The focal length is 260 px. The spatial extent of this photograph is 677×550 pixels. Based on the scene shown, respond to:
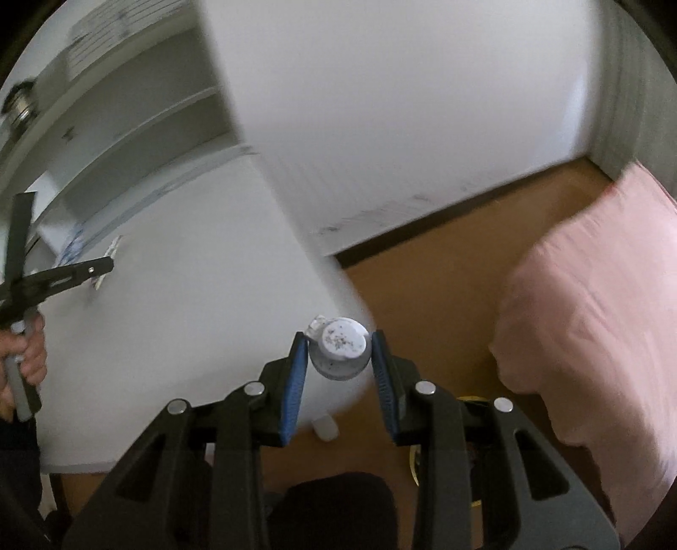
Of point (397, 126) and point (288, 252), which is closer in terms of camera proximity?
point (288, 252)

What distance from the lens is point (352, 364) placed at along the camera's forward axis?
0.349ft

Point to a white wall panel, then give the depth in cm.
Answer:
(401,126), 69.4 cm

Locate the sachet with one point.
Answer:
(105, 261)

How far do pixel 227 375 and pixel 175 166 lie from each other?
0.466 m

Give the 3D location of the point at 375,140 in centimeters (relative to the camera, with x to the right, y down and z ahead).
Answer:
(10.7, -41.0, 69.8)

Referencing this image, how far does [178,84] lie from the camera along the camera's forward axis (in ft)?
1.112

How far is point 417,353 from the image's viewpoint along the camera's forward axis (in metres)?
0.767

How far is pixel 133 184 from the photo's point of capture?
0.425 m

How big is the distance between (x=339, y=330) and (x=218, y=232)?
18.4cm

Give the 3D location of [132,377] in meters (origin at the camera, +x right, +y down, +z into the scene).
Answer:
(-0.165, 0.080, 0.145)

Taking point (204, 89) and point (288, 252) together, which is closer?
point (288, 252)

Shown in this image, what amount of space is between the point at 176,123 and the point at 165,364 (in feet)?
1.681

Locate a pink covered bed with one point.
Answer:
[600,322]

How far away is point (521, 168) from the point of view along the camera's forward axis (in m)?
1.092

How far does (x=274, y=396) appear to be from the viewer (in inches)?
2.96

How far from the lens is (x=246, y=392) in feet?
0.239

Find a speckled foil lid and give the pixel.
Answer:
[340,349]

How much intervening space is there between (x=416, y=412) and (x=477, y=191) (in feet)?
4.157

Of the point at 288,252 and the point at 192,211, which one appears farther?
the point at 192,211

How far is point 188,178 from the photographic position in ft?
1.126
